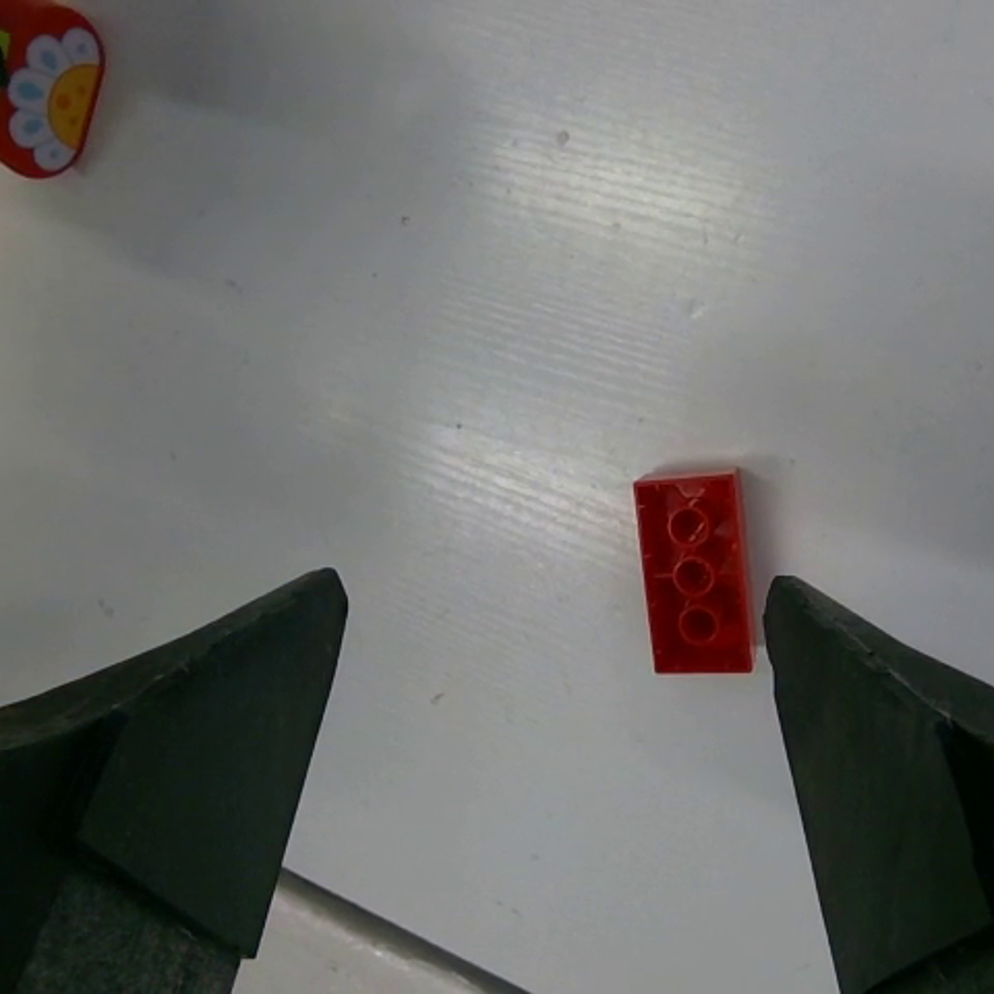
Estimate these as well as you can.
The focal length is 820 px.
> If the white flower near 54,88 is tapped gently on its left side as the camera sees it, so it shifts a bit, are the red lego near 690,516 and the white flower near 54,88 closer together or further apart afterwards?
closer together
> Would the red lego near 690,516 survive a crop that discards the left half of the image?
yes
> If air were blown at the white flower near 54,88 from the outside inward toward the photo's middle, which way would the white flower near 54,88 be pushed, right or left?
right
